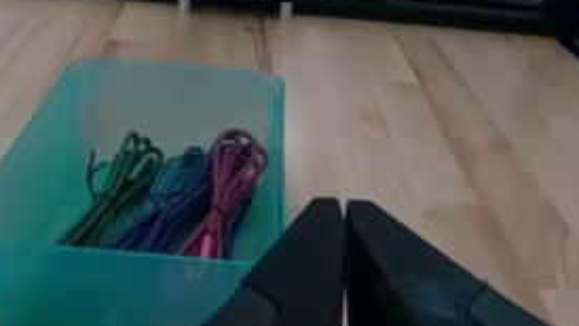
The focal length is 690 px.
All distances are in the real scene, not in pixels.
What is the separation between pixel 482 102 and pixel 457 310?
54.3 cm

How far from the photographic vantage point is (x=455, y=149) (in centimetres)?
50.8

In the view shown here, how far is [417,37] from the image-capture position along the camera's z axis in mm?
715

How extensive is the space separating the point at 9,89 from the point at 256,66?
205 mm

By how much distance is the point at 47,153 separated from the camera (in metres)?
0.354

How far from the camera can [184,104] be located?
16.39 inches

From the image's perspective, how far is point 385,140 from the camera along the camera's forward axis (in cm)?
50.5

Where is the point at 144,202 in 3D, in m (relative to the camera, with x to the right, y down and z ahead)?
(-0.079, 0.021, 0.374)

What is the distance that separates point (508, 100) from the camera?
23.59 inches

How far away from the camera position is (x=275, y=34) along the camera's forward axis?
2.215ft

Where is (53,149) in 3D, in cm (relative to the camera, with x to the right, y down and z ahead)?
(-12.4, -0.8, 36.0)

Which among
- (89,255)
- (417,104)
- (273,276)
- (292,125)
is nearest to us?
(273,276)

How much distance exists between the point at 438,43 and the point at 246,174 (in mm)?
397

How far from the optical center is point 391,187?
1.474 feet

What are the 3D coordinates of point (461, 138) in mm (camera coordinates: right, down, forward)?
(131, -19, 522)

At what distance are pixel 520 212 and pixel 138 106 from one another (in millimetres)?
250

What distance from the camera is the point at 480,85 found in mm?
622

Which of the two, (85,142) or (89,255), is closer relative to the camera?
(89,255)

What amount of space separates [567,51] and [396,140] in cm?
32.8

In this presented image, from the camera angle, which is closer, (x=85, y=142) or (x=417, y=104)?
(x=85, y=142)

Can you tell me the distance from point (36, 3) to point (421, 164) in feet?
1.412

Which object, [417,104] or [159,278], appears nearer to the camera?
[159,278]

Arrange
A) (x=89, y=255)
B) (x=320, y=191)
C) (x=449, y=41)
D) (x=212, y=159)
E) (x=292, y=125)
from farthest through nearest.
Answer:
1. (x=449, y=41)
2. (x=292, y=125)
3. (x=320, y=191)
4. (x=212, y=159)
5. (x=89, y=255)
